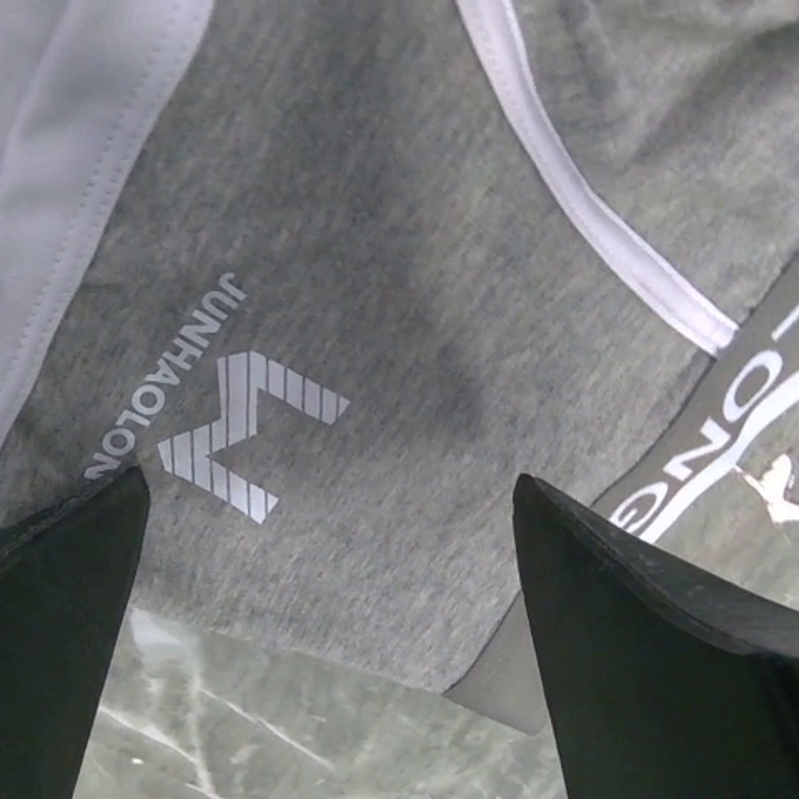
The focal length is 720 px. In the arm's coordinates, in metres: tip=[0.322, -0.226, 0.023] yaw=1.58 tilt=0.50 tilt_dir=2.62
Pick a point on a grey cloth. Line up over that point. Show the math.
Grey cloth: pixel (335, 192)
Going straight down, the gripper lands at: (314, 458)
Error right in the picture ≈ 0.005 m
Error up in the picture ≈ 0.058 m
Picture right, in the arm's axes = (cos(yaw), sin(yaw)) = (cos(1.58), sin(1.58)) = (-0.009, 1.000)
Picture up, in the arm's axes = (-sin(yaw), cos(yaw)) = (-1.000, -0.009)
Move = error right · picture right + error up · picture up = 0.005 · (-0.009, 1.000) + 0.058 · (-1.000, -0.009) = (-0.058, 0.004) m
New position = tip + move = (0.322, -0.226) + (-0.058, 0.004) = (0.264, -0.222) m
Distance to move = √((-0.058)² + 0.004²) = 0.058 m
Lined up before moving (within 0.02 m)? 0.058 ≥ 0.02, so no
